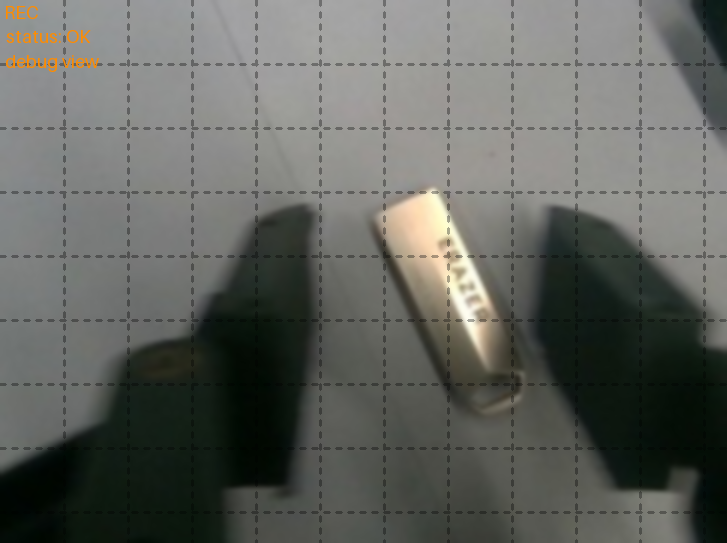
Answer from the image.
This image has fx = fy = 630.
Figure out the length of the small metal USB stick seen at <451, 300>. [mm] 38 millimeters
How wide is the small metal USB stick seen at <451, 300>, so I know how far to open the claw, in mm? 13 millimeters
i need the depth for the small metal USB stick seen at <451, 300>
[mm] 107 millimeters
